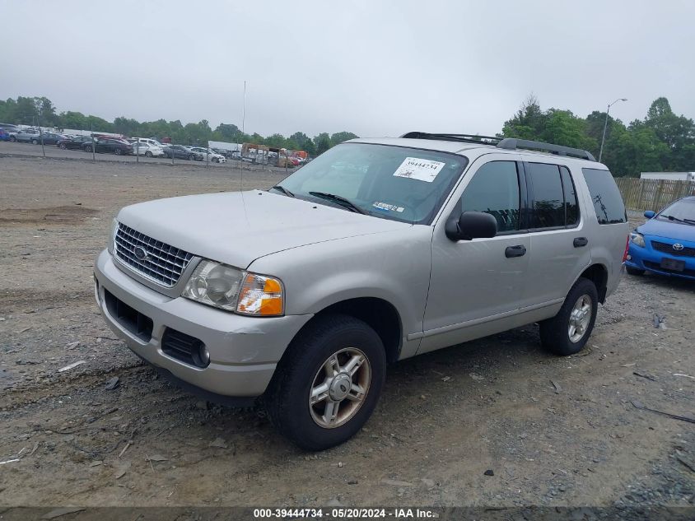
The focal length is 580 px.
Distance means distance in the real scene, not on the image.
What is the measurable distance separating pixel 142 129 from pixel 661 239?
7237 centimetres

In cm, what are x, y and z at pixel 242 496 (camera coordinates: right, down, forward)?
(-55, 124, 305)

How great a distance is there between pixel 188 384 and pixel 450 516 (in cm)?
157

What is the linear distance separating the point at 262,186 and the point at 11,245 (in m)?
16.3

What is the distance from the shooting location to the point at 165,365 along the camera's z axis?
3.20 m

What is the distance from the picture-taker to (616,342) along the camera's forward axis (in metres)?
6.28

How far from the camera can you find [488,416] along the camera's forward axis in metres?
4.26

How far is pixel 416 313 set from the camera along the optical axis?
12.4 ft

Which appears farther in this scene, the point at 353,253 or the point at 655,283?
the point at 655,283

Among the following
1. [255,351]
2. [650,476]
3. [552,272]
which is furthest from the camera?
[552,272]

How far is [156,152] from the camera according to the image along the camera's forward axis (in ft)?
152

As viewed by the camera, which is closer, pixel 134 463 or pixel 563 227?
pixel 134 463

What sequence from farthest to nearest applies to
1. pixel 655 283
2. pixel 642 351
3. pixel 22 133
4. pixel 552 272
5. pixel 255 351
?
pixel 22 133 → pixel 655 283 → pixel 642 351 → pixel 552 272 → pixel 255 351

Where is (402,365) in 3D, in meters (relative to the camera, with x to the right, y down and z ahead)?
(0.48, 0.92, 5.07)

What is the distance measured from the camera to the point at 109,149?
41.4 m

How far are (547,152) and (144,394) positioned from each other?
4.29 m

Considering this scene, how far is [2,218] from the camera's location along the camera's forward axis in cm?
1010

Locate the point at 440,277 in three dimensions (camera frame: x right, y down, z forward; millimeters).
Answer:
(619, 116, 3873)

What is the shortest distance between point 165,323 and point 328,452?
49.9 inches

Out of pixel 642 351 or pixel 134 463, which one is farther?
pixel 642 351

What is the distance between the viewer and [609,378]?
5237 millimetres

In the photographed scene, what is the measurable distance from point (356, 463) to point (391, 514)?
49cm

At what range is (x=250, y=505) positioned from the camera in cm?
298
